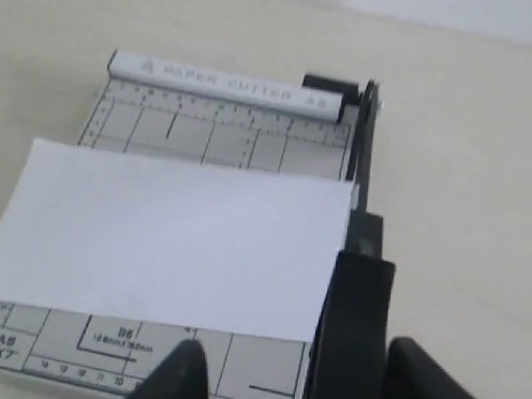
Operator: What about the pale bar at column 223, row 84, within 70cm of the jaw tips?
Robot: Yes.
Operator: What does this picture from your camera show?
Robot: A small paper cutter with a blank white sheet on it lies on a pale surface, with the dark tips of my gripper at the bottom edge.
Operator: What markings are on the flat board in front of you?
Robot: Dark grid lines and size labels
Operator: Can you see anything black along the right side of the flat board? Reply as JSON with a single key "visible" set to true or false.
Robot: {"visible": true}
